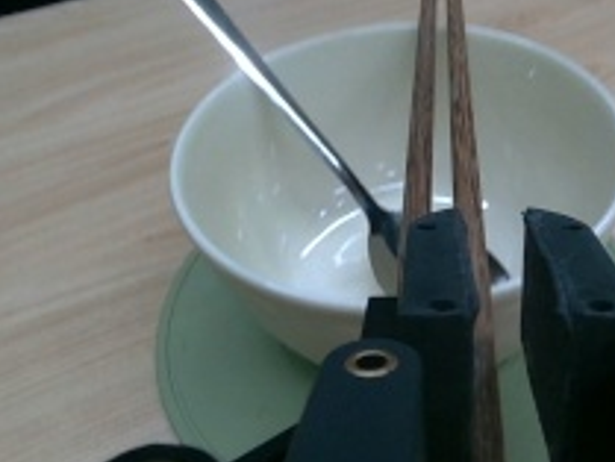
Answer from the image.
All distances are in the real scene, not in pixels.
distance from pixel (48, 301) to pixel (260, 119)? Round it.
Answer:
4 inches
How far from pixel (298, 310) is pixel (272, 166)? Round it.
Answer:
3 inches
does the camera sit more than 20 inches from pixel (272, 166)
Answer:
no
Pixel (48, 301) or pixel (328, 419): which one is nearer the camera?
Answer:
pixel (328, 419)
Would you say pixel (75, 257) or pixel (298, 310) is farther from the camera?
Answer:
pixel (75, 257)
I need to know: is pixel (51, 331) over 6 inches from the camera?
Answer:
yes
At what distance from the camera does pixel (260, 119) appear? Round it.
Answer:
8 inches
